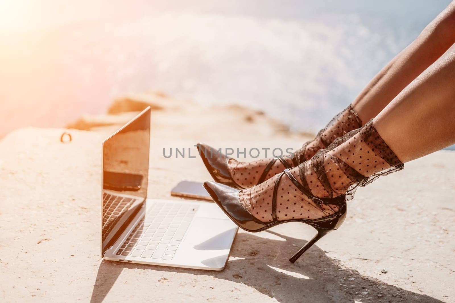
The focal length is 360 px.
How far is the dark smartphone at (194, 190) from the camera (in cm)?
135.8
